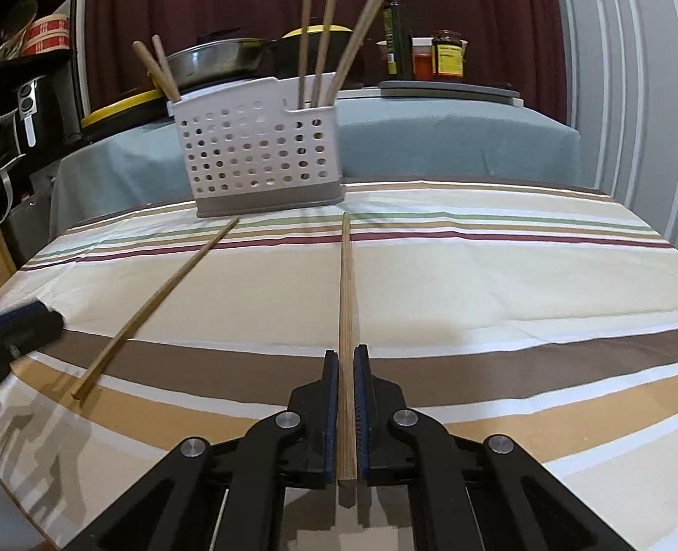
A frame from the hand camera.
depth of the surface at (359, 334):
16 centimetres
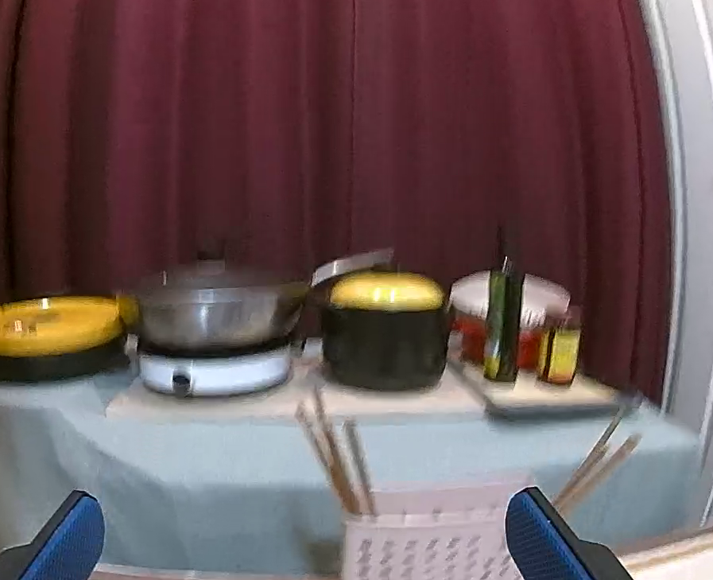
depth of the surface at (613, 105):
101 centimetres
